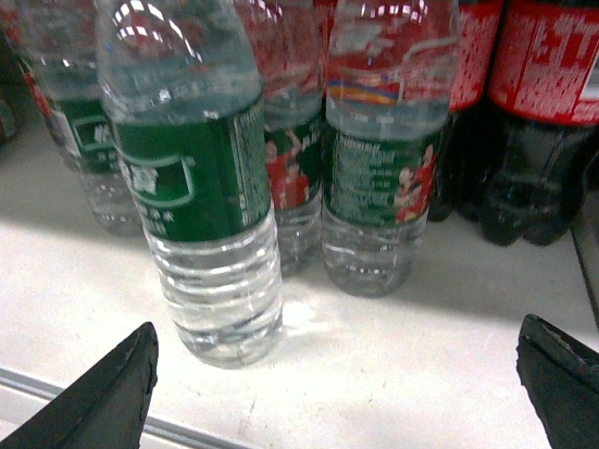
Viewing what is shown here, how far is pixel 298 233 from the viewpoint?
0.272m

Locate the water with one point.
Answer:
(201, 183)

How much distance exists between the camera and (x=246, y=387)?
23.6cm

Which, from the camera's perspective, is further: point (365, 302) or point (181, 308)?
point (365, 302)

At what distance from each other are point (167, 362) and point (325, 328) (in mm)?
95

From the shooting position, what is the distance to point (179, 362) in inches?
9.79

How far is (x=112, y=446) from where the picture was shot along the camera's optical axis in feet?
0.257

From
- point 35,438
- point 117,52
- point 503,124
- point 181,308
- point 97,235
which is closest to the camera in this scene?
point 35,438

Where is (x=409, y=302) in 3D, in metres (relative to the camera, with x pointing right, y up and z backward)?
(0.070, -0.051, -0.278)

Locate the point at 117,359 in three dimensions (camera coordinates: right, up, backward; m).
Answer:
(-0.035, -0.026, -0.083)

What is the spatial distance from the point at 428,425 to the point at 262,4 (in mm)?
217

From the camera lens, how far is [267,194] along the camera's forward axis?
0.618ft

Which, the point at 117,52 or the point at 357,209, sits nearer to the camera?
the point at 117,52

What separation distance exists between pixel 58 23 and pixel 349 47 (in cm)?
17.0

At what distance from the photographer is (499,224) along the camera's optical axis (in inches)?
12.04

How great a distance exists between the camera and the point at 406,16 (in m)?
0.191

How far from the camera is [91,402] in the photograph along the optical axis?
72mm

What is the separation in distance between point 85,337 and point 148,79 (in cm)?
19.0
